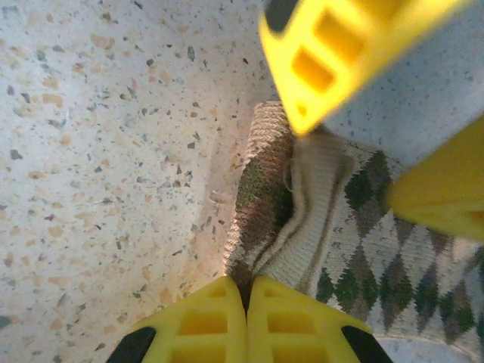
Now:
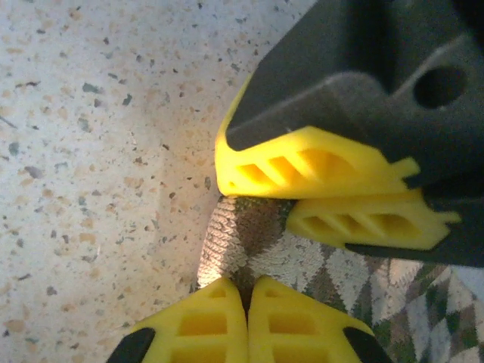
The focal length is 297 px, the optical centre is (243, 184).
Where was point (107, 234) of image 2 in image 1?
[76, 98]
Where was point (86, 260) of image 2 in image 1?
[54, 125]
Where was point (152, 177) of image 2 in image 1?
[124, 39]
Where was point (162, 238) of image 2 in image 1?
[141, 110]
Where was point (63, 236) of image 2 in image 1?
[22, 94]
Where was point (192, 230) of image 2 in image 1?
[176, 105]
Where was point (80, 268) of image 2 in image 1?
[47, 132]
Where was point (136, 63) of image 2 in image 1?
out of view
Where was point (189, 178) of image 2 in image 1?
[169, 46]
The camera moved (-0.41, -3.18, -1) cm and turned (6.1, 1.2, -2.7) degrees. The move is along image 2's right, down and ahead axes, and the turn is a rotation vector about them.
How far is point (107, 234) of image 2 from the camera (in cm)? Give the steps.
Match in image 1: (76, 98)
Lens distortion: small
With the camera's turn undone = (76, 98) rotated by (-6.1, -1.2, 2.7) degrees = (76, 123)
Parallax in y = 123 - 234 = -111 px
Pixels from centre = 123 - 184 = -61 px
Depth = (focal length * move down - pixels from centre * move ahead) / parallax = (297 * (-3.18) - (-61) * (-1)) / (-111) = (-944.46 - 61) / (-111) = -1005.46 / (-111) = 9.1 cm
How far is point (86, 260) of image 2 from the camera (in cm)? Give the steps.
Match in image 1: (54, 125)
Lens distortion: small
With the camera's turn undone = (54, 125) rotated by (-6.1, -1.2, 2.7) degrees = (51, 148)
Parallax in y = 148 - 260 = -112 px
Pixels from centre = 148 - 184 = -36 px
Depth = (focal length * move down - pixels from centre * move ahead) / parallax = (297 * (-3.18) - (-36) * (-1)) / (-112) = (-944.46 - 36) / (-112) = -980.46 / (-112) = 8.8 cm
